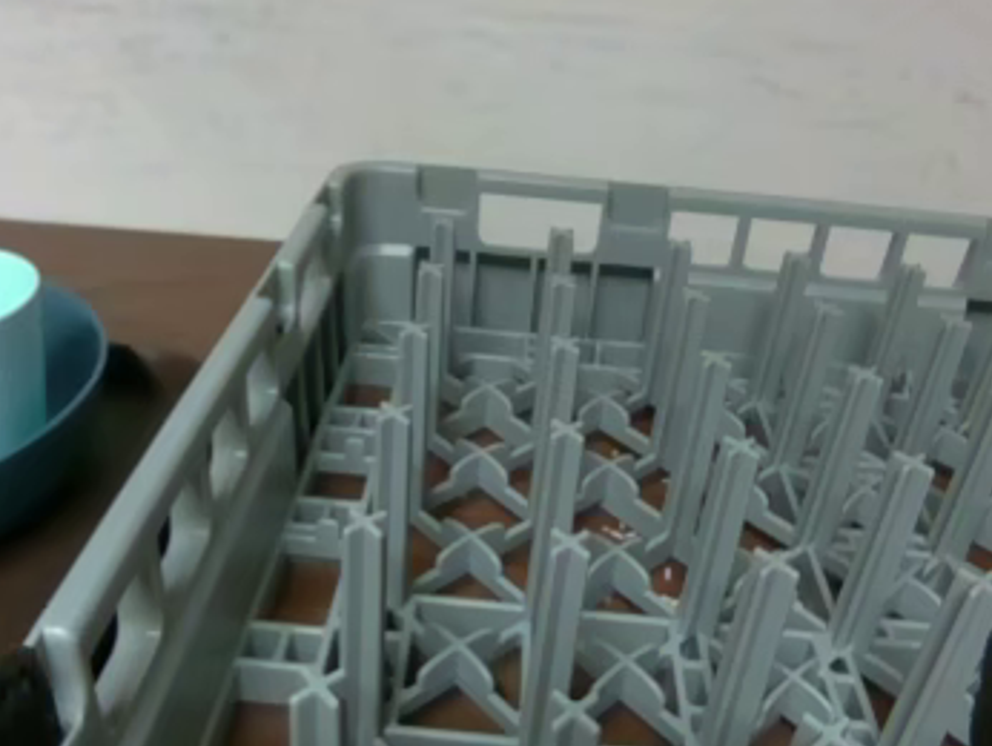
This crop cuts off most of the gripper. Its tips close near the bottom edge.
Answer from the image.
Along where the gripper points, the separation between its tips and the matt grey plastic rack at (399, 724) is 13.8 centimeters.
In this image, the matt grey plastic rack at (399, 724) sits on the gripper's left.
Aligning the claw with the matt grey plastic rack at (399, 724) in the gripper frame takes 3.0 centimeters left and 13.5 centimeters down.
